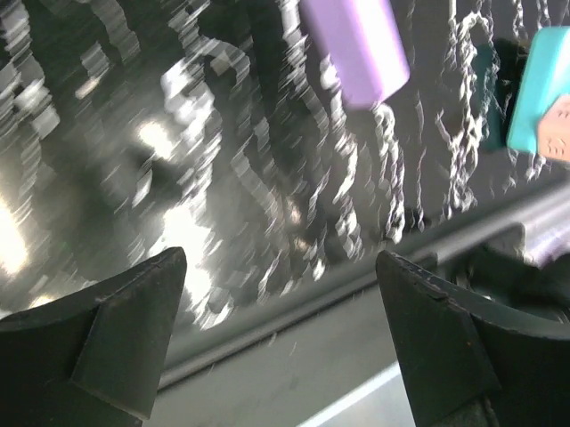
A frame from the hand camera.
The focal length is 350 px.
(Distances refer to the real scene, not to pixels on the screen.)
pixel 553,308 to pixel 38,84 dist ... 46.4 cm
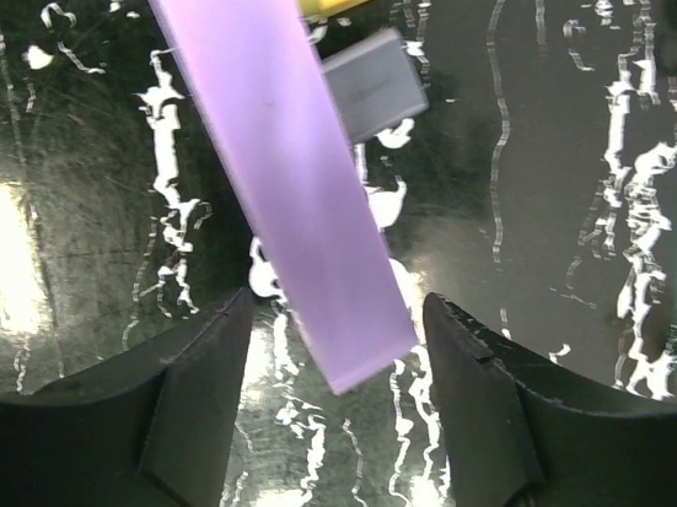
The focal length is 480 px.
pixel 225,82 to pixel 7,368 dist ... 12.5 cm
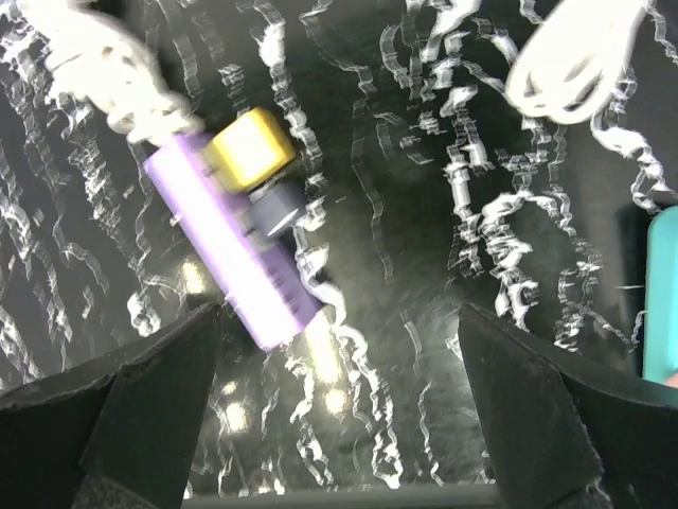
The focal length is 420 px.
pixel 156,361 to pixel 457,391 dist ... 26.2 cm
